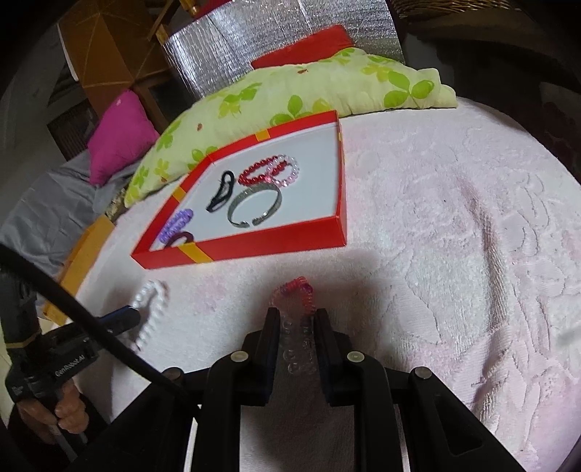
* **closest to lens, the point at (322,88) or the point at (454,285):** point at (454,285)
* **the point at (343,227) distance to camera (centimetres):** 15.7
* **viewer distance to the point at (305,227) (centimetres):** 15.2
